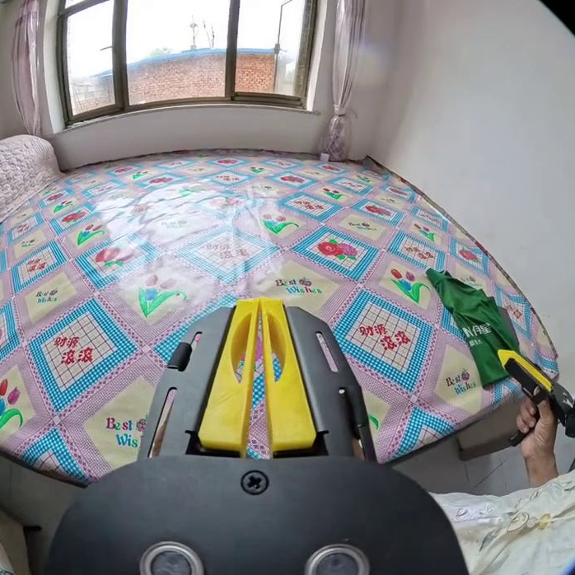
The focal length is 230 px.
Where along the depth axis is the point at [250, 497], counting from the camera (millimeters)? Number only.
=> 39
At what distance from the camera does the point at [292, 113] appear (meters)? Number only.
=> 1.722
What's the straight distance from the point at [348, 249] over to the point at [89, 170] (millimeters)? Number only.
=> 2204
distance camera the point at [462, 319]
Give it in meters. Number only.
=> 0.681
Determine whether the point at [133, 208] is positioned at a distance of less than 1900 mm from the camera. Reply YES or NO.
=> YES
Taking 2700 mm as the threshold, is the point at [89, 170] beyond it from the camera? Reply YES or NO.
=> NO
